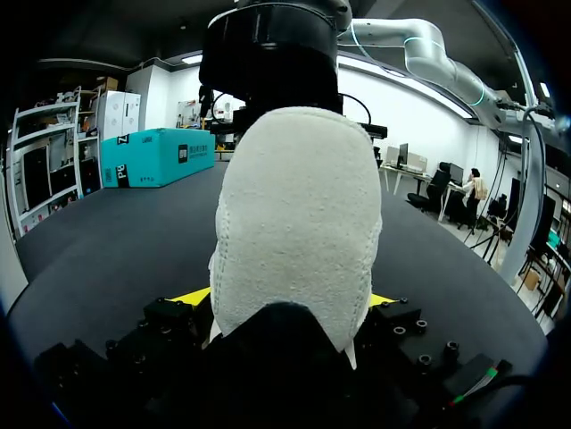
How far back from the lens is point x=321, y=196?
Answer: 2.4in
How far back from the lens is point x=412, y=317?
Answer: 2.3in
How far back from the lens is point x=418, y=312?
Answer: 2.4in
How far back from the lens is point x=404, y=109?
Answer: 103.0in
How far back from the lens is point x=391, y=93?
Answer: 99.3in
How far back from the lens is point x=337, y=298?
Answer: 2.4in
